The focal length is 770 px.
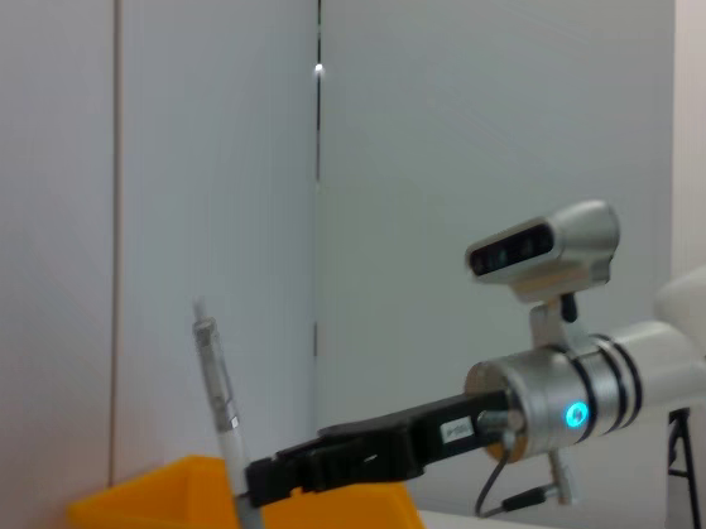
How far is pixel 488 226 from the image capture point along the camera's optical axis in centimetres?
89.6

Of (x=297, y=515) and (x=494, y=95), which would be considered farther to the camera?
(x=494, y=95)

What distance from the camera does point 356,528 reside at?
573 mm

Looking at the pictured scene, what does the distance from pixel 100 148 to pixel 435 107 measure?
48.1 cm

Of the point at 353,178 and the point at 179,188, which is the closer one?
the point at 179,188

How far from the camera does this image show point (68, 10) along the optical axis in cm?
49.5

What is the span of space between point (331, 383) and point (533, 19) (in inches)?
19.38

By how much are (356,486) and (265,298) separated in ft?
0.984

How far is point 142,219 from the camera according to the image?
0.588 meters

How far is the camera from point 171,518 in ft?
1.975

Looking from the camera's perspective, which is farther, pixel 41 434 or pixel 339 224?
pixel 339 224

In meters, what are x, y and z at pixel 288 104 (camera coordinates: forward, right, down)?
(0.857, -0.072, -0.180)

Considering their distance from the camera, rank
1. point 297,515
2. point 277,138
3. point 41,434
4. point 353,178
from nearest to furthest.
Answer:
point 41,434 → point 297,515 → point 277,138 → point 353,178

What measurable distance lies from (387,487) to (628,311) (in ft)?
1.341

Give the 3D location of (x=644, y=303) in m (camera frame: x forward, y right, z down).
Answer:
(0.841, 0.313, 0.042)

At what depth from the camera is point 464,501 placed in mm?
910

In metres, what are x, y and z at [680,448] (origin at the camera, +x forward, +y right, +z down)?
(2.549, 1.061, 0.600)

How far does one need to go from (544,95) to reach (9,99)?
601 mm

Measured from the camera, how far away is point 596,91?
0.855m

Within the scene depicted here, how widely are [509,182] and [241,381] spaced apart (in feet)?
1.239

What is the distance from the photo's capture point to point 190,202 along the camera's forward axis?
0.659 meters

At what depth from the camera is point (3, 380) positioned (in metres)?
0.466

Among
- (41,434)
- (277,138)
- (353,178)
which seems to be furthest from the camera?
(353,178)
